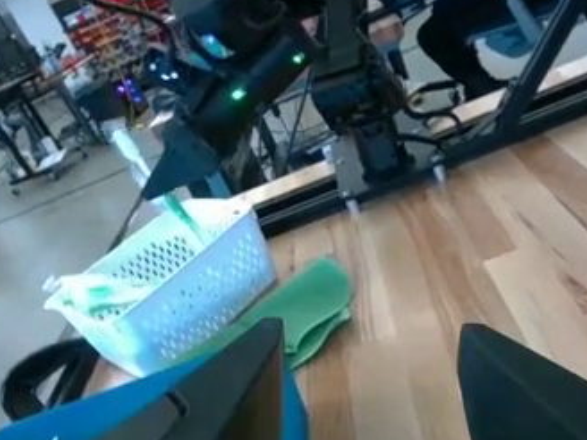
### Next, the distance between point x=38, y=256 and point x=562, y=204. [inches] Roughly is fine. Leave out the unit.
164

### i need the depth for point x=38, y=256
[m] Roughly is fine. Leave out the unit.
4.15

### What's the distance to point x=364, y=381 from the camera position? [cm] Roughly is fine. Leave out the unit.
43

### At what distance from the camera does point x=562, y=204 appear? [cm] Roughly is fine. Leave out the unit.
52

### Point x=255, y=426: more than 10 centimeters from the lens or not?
No.

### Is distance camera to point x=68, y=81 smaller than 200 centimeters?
No.

